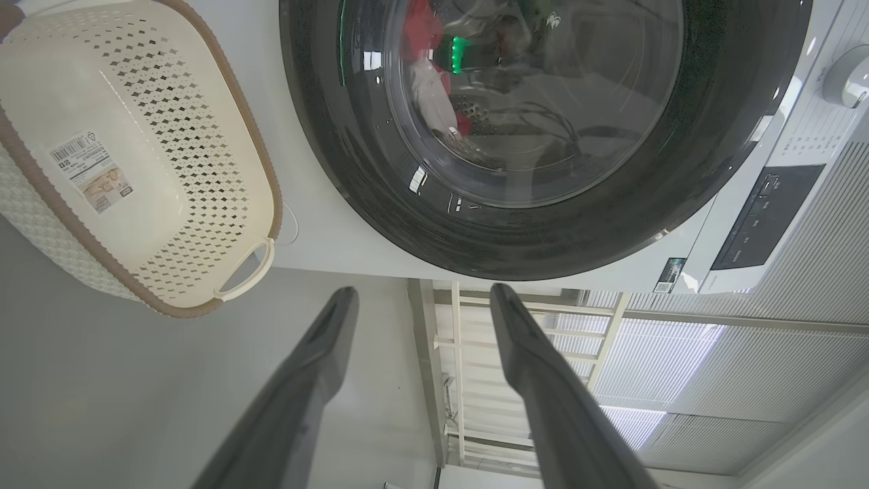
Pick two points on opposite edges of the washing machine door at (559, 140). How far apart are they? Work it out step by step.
Actual size ≈ 45.6 cm
Opposite edges: (307, 140), (747, 140)
Size in the image = 747 − 307 = 440 px
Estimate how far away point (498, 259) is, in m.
0.43
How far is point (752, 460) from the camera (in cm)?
201.5
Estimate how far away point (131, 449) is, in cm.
40.1
